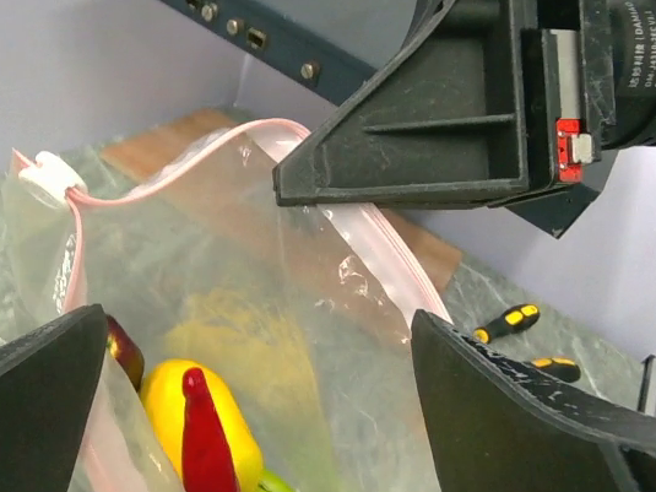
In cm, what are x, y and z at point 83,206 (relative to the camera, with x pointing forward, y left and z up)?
(15.7, 7.5, 1.2)

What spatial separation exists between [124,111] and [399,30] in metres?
0.430

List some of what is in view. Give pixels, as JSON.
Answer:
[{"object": "slim red toy chilli", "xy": [207, 464]}]

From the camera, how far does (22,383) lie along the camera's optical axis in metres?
0.095

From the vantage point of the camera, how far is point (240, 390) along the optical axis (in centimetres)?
31.0

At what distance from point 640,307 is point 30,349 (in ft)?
2.443

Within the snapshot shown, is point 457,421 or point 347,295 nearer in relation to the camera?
point 457,421

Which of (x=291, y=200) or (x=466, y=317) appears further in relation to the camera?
(x=466, y=317)

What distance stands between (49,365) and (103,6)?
0.575 meters

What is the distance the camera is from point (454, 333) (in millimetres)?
123

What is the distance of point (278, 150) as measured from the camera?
0.599 ft

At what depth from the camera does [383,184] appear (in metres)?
0.180

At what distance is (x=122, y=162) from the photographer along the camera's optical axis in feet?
2.124

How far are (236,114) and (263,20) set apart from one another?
0.480 m

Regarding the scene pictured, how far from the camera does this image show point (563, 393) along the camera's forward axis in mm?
91

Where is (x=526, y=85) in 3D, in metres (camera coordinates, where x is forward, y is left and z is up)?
(0.179, -0.064, 0.052)

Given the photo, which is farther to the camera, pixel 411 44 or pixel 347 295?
pixel 347 295

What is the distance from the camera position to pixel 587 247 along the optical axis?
2.271 feet
